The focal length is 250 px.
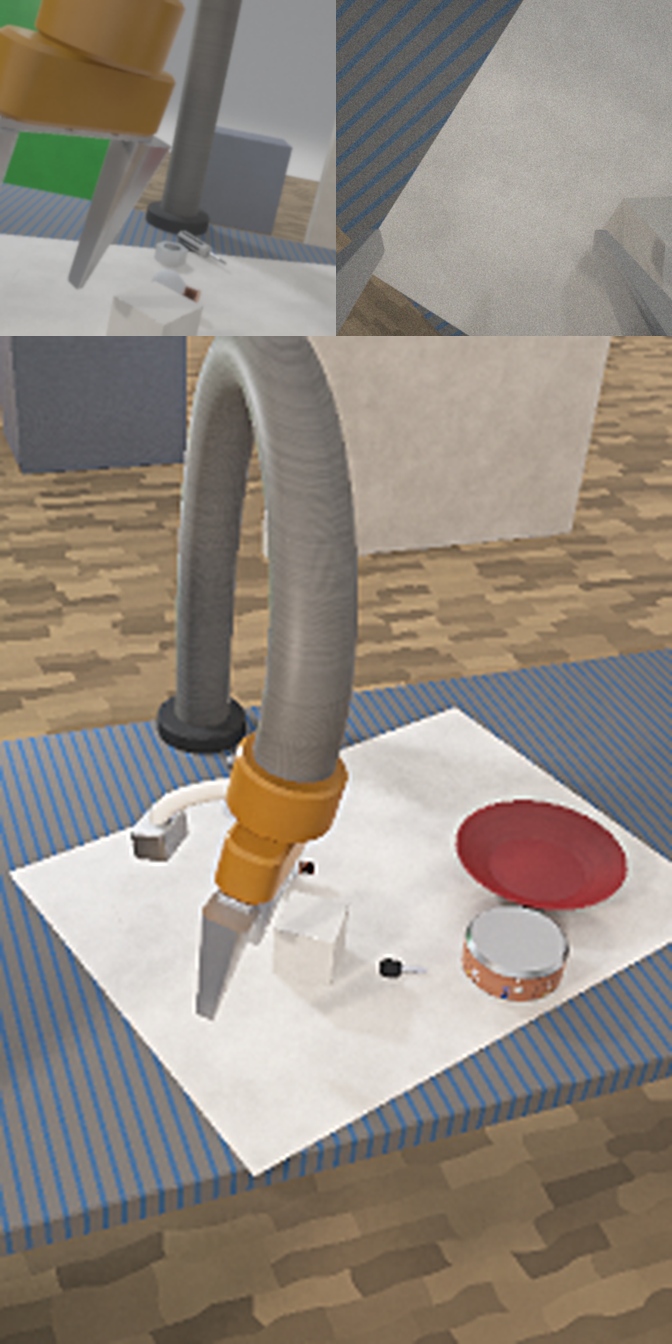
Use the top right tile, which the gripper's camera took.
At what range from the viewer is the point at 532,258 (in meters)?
0.180

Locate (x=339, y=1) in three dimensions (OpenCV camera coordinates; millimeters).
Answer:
(-99, -101, 143)

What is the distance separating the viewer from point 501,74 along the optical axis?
5.73 inches

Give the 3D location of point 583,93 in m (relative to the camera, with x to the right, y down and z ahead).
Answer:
(0.049, -0.046, 0.144)

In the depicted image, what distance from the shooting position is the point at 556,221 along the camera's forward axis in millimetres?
170

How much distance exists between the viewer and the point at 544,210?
0.169 m

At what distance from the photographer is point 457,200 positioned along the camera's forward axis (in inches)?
6.82

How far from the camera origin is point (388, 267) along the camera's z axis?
19.4 centimetres

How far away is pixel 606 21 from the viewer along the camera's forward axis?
0.131 metres

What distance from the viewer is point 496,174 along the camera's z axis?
165 mm

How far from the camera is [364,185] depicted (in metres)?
0.177
